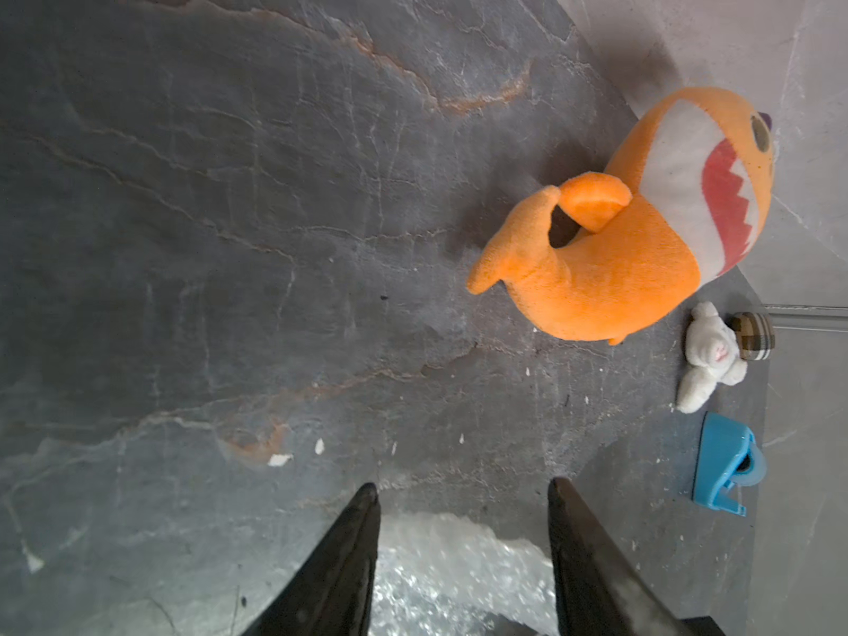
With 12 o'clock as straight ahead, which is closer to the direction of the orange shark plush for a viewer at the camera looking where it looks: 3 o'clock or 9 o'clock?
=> 3 o'clock.
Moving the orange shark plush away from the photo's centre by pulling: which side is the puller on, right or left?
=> Right.
